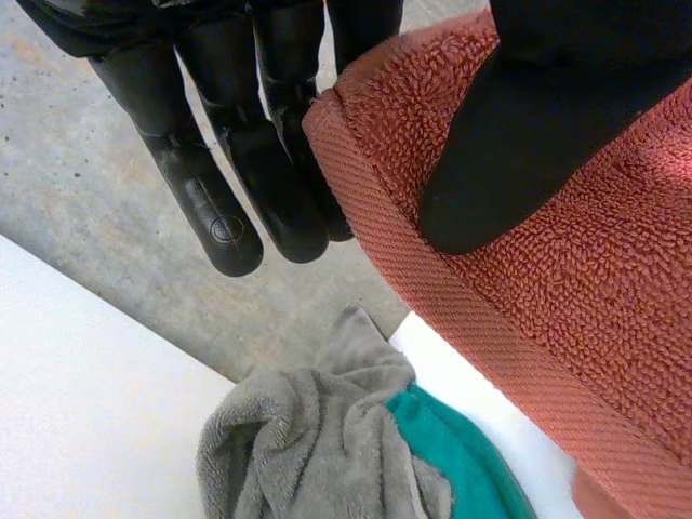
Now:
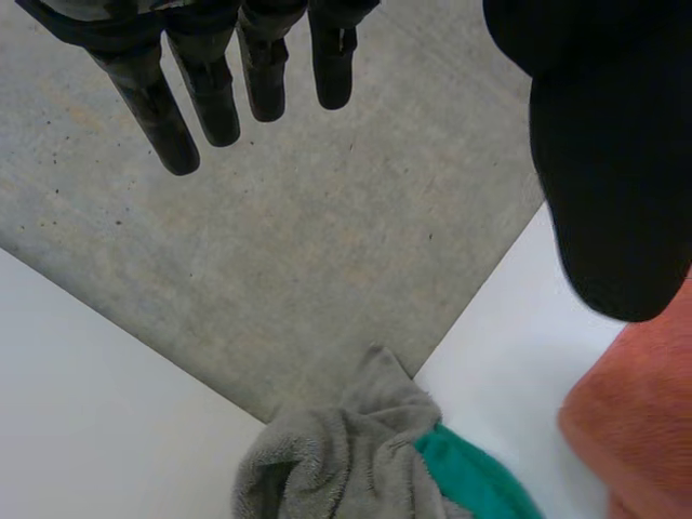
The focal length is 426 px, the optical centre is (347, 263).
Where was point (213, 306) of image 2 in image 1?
[182, 265]
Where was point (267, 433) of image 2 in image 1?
[235, 393]
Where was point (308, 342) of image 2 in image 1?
[282, 302]
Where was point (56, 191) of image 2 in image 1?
[6, 139]
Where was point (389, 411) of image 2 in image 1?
[362, 371]
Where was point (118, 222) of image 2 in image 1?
[76, 174]
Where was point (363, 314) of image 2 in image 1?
[339, 274]
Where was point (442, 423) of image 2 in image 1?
[416, 382]
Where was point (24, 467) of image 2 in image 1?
out of view
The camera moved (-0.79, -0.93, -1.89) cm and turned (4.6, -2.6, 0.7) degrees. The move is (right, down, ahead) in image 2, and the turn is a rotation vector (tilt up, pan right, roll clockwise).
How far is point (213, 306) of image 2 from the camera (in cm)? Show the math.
Same point in image 1: (182, 265)
Lens distortion: small
Corrected for the turn = (182, 265) rotated by (-4.6, 2.6, -0.7) degrees = (204, 301)
Parallax in x = 204 - 213 = -9 px, too small to triangulate
Depth by eye ≈ 60.4 cm
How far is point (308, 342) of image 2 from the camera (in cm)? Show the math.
Same point in image 1: (282, 302)
Lens distortion: small
Corrected for the turn = (282, 302) rotated by (-4.6, 2.6, -0.7) degrees = (302, 337)
Parallax in x = 302 - 308 = -6 px, too small to triangulate
Depth by eye ≈ 61.0 cm
